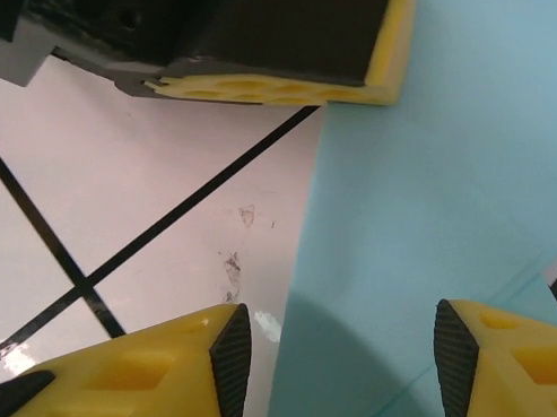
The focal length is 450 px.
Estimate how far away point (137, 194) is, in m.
0.15
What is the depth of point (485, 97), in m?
0.16
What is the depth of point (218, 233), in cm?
14.4
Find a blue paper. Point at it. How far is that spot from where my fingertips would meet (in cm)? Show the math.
Where the fingertips would meet: at (343, 326), depth ~ 9.3 cm
Blue paper: at (549, 92), depth ~ 16.4 cm
Forward = object depth - fingertip depth = 16.4 - 9.3 = 7.1 cm
Right of the fingertips ~ 7.8 cm
Down from the fingertips ~ -6.0 cm
Distance = sqrt(forward**2 + right**2 + down**2) = sqrt(7.1**2 + 7.8**2 + (-6.0)**2) = 12.1 cm
